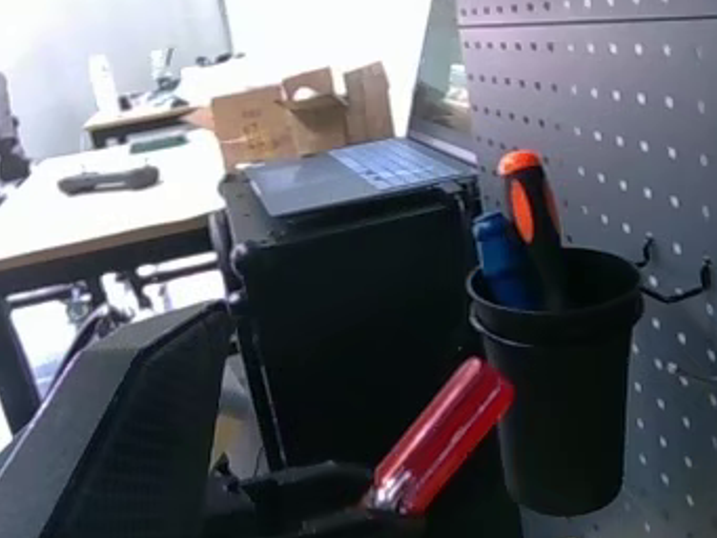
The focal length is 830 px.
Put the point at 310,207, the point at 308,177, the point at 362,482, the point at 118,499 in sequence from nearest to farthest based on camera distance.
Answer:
the point at 118,499, the point at 362,482, the point at 310,207, the point at 308,177

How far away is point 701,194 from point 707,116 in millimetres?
36

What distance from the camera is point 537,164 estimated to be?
0.397m

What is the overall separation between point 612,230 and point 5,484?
418 millimetres

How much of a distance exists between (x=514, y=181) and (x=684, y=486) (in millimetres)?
194

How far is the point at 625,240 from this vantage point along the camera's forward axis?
17.21 inches

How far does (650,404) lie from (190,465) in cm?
40.9

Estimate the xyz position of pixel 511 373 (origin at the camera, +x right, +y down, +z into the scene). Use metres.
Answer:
(0.070, 0.047, 0.371)

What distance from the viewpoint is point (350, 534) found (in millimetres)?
297

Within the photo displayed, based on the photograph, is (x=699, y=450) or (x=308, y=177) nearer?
(x=699, y=450)

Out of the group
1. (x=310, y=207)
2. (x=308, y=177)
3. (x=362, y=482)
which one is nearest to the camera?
(x=362, y=482)

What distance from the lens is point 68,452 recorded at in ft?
0.236

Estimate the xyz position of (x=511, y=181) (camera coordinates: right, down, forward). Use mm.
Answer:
(75, -42, 396)

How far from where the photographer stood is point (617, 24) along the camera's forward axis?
39.7 cm

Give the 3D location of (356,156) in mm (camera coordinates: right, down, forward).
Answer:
(-1, -142, 1049)

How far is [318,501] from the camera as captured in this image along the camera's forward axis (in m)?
0.311

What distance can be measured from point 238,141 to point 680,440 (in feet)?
3.566

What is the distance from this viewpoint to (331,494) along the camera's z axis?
0.313 m

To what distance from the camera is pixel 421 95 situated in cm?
111.9

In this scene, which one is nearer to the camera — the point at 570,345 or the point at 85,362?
the point at 85,362

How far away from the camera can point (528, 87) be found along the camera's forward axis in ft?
1.709

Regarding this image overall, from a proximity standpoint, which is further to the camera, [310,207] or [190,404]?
[310,207]
